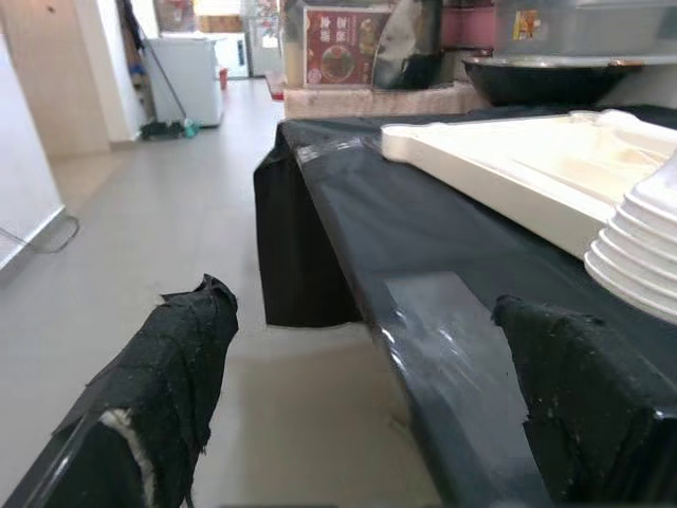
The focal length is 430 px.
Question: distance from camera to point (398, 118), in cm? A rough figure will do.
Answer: ~78cm

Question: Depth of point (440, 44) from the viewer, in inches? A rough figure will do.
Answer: ~45in

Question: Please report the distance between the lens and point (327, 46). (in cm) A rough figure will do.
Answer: ~106cm

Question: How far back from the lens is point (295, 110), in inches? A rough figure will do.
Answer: ~43in

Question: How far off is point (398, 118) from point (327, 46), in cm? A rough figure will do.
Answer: ~41cm

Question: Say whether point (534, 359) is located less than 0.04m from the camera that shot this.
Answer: nope

